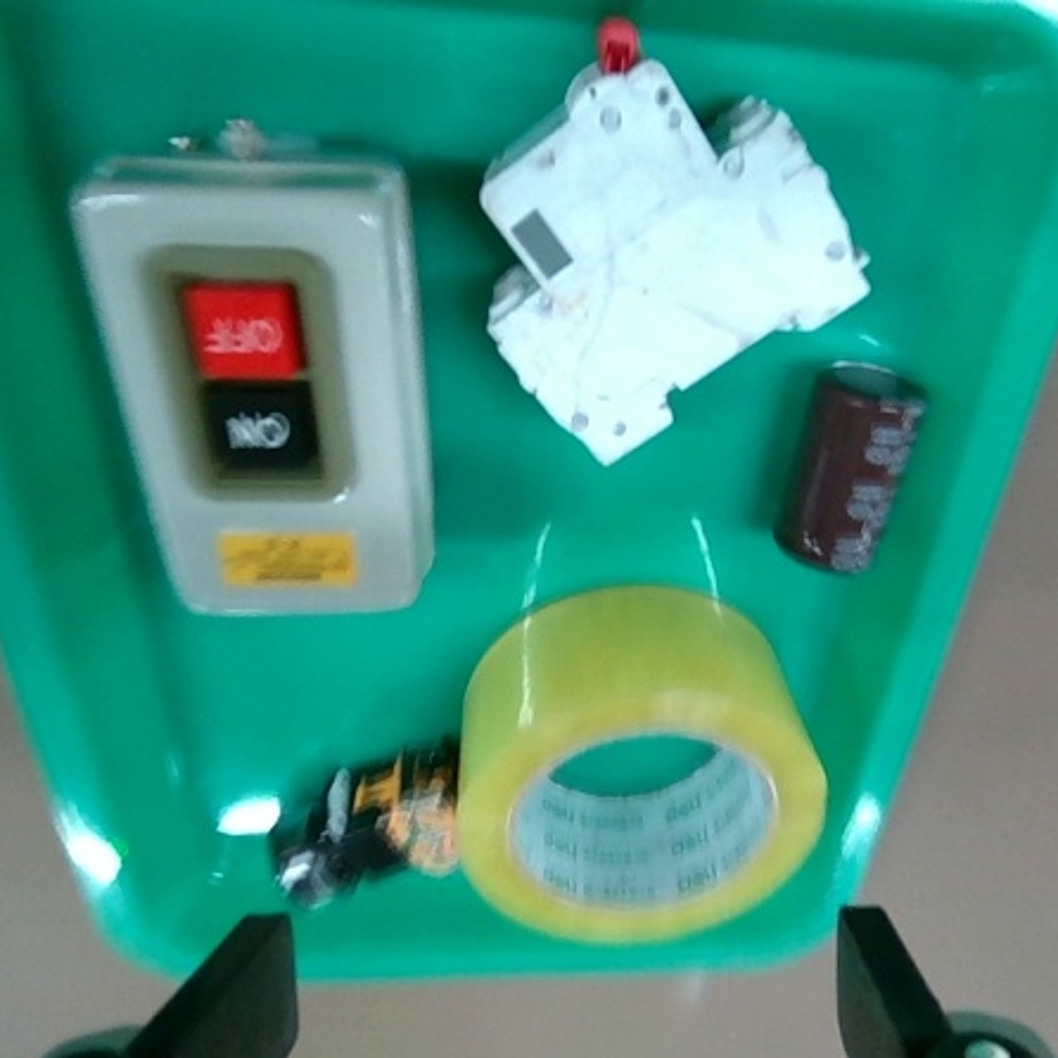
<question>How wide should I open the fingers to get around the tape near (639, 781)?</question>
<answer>From the image, the width of the tape near (639, 781) is estimated at 10.2 centimeters.</answer>
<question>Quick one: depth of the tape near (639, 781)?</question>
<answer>Relative to the camera, the tape near (639, 781) sits at a depth of 33.4 centimeters.</answer>
